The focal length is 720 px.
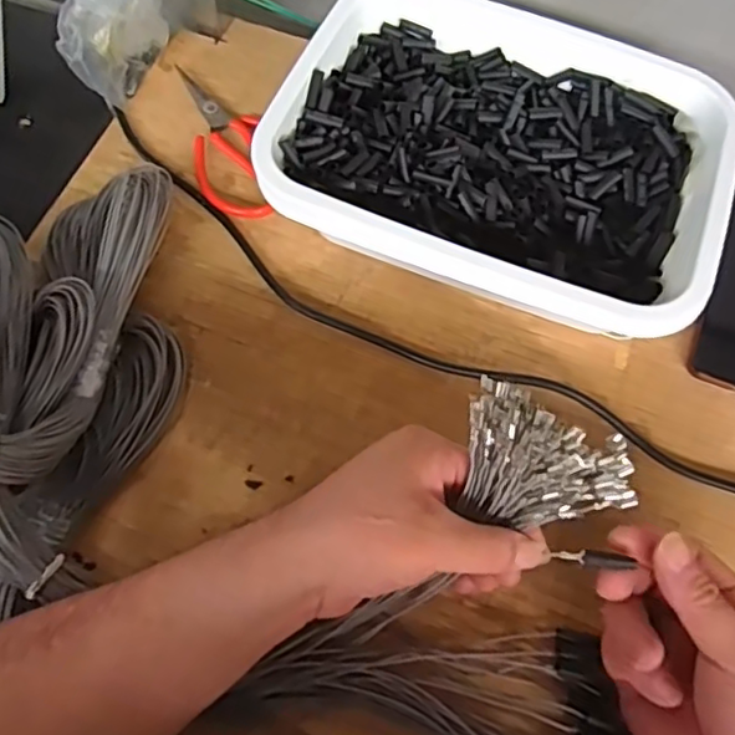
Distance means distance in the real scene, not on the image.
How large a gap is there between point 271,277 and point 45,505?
0.202 m

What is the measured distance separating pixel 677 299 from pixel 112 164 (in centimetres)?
41.9

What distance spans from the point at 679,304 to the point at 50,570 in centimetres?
37.9

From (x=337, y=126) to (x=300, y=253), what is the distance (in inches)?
3.83

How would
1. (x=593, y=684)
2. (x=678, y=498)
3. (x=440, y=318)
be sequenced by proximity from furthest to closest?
(x=440, y=318) > (x=678, y=498) > (x=593, y=684)

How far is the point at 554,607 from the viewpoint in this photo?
43.1cm

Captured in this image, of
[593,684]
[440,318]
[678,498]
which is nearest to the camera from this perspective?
[593,684]

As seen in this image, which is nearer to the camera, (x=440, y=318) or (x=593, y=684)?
(x=593, y=684)

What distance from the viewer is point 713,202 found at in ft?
1.429

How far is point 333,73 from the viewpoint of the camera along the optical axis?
0.490 meters

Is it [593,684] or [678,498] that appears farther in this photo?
[678,498]

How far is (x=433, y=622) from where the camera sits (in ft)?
1.406

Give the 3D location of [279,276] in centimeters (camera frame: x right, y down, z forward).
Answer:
(-6.3, -6.7, 51.2)

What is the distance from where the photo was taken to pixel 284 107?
18.05 inches

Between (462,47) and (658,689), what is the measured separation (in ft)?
1.423

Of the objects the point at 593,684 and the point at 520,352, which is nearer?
the point at 593,684

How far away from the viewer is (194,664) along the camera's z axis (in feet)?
1.169

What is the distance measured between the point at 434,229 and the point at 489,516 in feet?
0.602

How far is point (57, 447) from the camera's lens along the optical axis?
0.417 m

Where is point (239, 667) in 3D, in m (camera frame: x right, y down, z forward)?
(-0.063, 0.146, 0.374)

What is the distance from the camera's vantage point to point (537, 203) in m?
0.483

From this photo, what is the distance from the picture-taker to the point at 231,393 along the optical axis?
48.3cm

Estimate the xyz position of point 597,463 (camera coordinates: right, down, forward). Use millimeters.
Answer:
(112, 45, 354)
